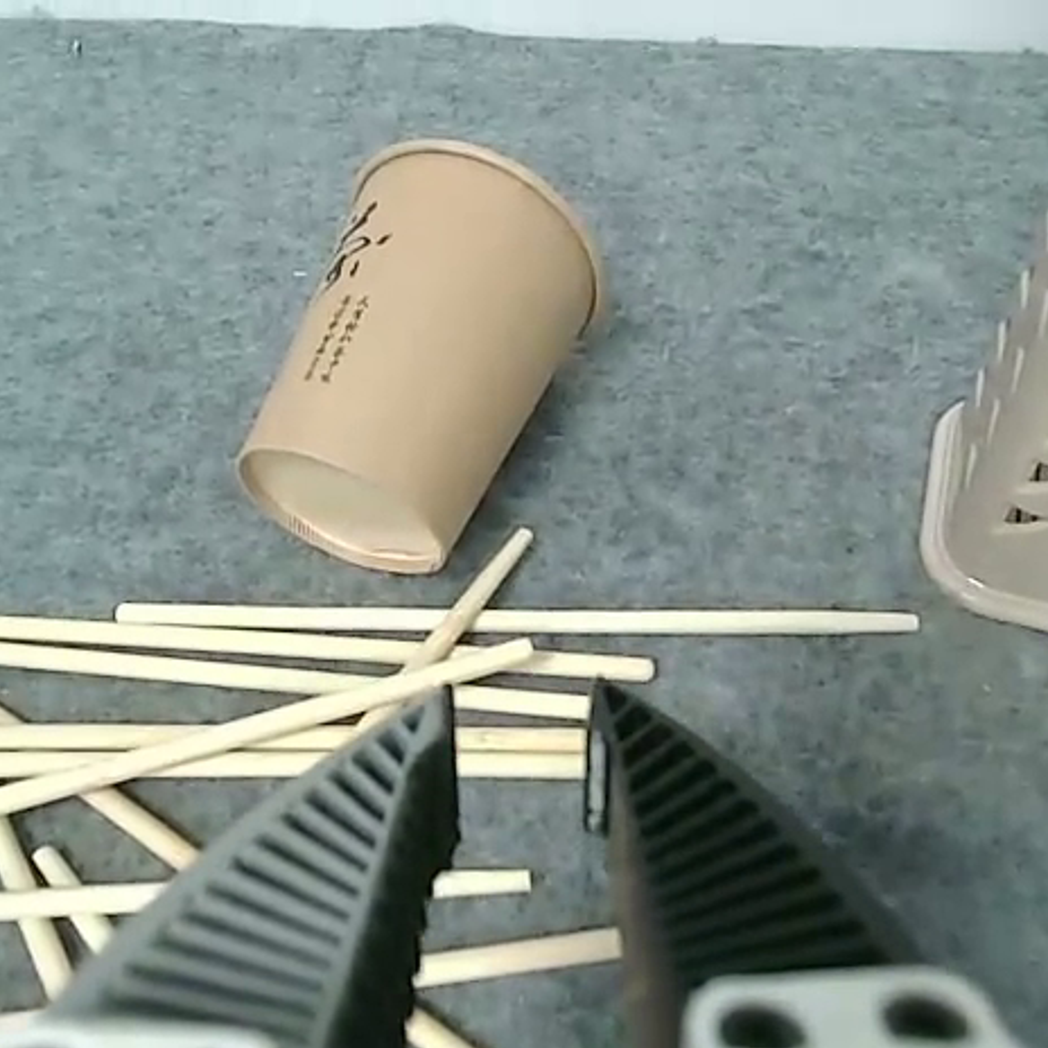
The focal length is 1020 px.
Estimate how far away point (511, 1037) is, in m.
0.192
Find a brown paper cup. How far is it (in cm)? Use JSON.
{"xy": [461, 287], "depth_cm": 22.3}
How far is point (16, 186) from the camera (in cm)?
34.2
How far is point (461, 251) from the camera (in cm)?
22.4
